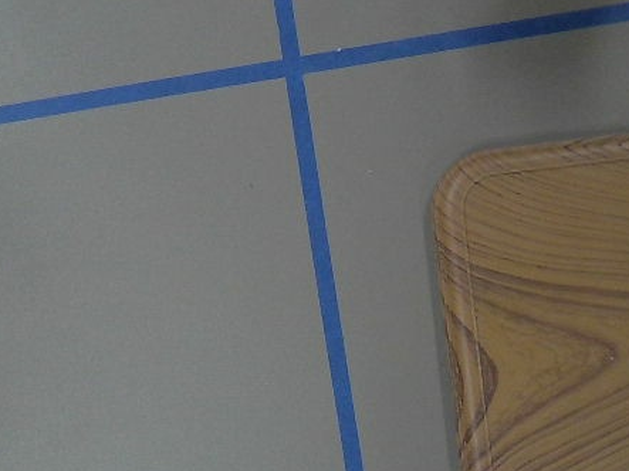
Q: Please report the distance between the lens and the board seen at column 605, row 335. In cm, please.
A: 35.0 cm.
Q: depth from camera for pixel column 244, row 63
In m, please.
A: 0.370 m.
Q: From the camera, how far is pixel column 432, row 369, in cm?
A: 37.0 cm.
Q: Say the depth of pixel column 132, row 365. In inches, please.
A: 14.8 in.
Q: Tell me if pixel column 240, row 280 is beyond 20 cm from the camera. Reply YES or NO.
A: YES.
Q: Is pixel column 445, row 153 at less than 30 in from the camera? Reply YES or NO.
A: YES.
